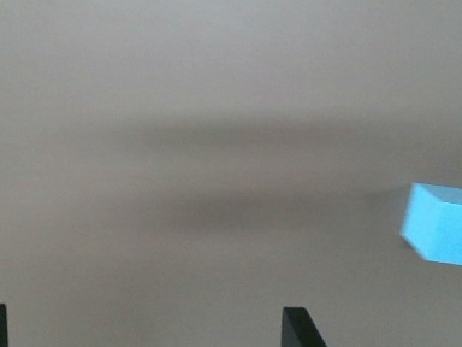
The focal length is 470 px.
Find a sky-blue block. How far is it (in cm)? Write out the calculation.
Location: (454, 227)
Opposite edges: (447, 263), (460, 190)
Size in the image = √((460 - 447)² + (263 - 190)²) = 74 px
Real size ≈ 7.4 cm
Distance from the camera = focal length × real size / size in the image = 470 × 7.4 / 74 = 47.0 cm
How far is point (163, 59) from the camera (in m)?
0.47
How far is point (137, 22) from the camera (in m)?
0.47
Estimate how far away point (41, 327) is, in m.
0.56
